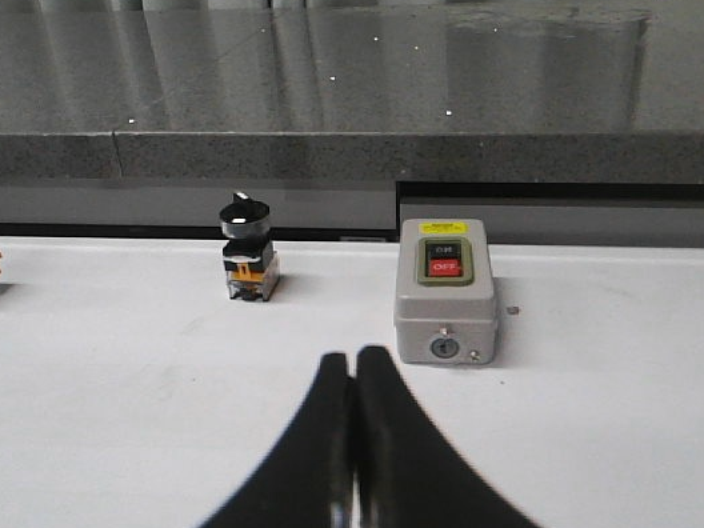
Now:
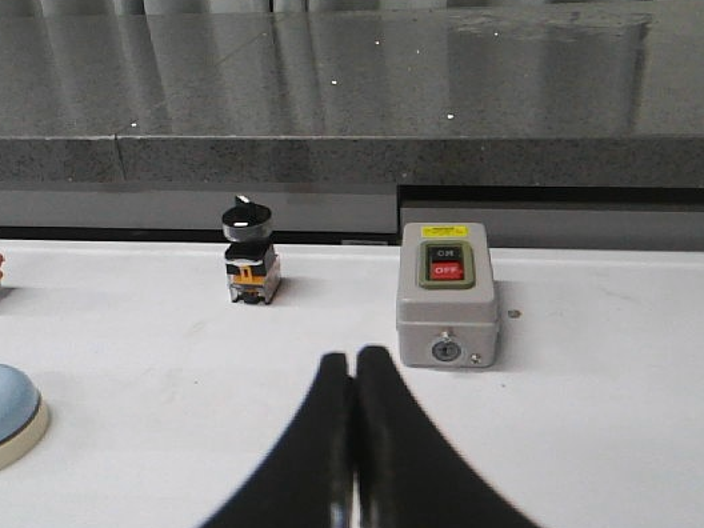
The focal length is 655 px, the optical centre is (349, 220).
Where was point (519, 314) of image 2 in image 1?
[518, 310]
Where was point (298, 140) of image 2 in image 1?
[296, 136]
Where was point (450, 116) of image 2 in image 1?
[448, 112]
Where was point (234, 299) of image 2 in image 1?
[232, 296]
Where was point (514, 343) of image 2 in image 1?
[513, 340]
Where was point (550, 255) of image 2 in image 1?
[549, 251]
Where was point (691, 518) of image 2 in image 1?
[690, 514]
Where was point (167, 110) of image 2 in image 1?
[165, 106]
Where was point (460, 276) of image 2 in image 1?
[459, 273]
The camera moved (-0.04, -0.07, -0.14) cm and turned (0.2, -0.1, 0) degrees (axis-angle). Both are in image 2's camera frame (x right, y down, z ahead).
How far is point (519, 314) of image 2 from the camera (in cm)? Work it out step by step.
In image 1: (518, 310)
Lens distortion: small
With the camera's turn undone = (518, 310) rotated by (-0.2, 0.1, 0) degrees = (519, 312)
Parallax in y = 312 − 314 = -2 px, too small to triangulate
Depth ≈ 44.2 cm
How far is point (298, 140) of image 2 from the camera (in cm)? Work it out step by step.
In image 1: (296, 136)
Lens distortion: small
With the camera's turn undone = (296, 136) rotated by (-0.2, 0.1, 0) degrees = (297, 138)
Parallax in y = 138 − 140 = -2 px, too small to triangulate
Depth ≈ 49.9 cm
